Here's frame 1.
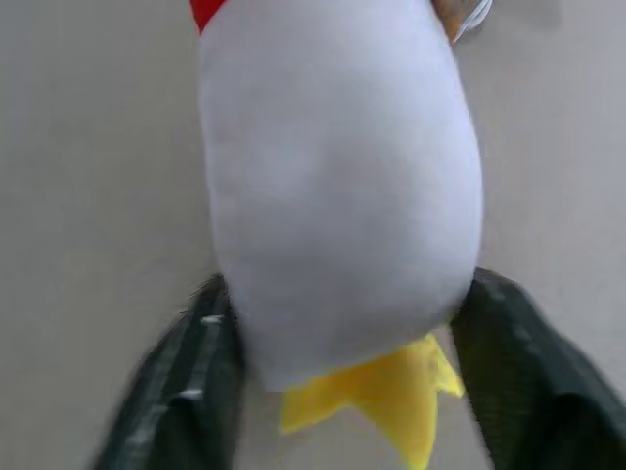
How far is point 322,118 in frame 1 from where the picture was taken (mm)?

68

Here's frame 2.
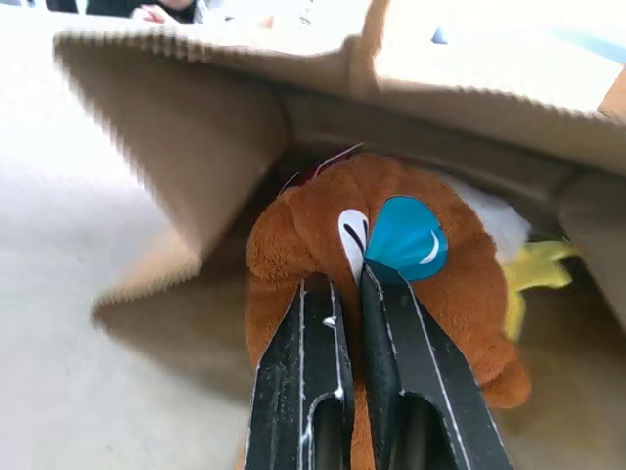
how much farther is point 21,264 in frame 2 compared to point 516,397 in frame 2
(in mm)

53

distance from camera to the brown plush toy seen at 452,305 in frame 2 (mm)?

106

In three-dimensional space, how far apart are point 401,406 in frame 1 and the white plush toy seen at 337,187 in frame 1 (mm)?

57

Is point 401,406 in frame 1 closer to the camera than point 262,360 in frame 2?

no

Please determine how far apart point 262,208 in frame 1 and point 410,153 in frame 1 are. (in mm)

28

